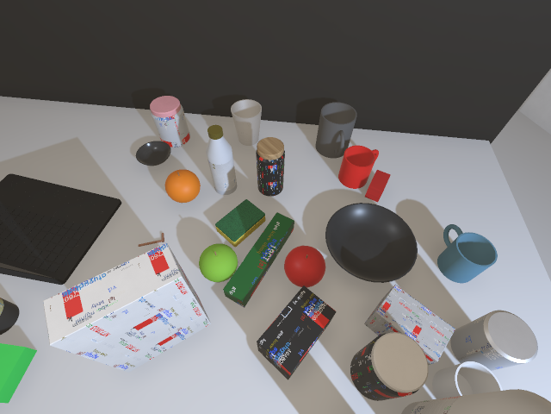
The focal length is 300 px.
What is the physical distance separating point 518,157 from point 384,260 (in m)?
2.182

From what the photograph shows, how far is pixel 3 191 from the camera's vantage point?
2.315 feet

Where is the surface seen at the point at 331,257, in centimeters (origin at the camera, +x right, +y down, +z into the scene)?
(11.8, 10.7, 62.8)

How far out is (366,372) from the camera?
417mm

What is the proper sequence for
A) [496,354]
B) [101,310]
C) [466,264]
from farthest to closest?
[466,264], [496,354], [101,310]

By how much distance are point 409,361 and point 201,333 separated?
1.132ft

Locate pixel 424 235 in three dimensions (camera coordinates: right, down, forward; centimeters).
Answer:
(33.3, 6.5, 66.2)

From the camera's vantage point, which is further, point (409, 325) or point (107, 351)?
point (409, 325)

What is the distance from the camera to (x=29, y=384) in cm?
48.6

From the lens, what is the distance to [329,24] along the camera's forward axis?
659 millimetres

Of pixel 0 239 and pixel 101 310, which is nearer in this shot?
pixel 101 310

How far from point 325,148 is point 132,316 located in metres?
0.594

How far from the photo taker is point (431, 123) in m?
0.830

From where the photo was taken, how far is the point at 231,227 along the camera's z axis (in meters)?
0.634

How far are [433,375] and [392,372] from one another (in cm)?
18.1

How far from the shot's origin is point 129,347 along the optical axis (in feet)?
1.406

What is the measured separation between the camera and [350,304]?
570mm
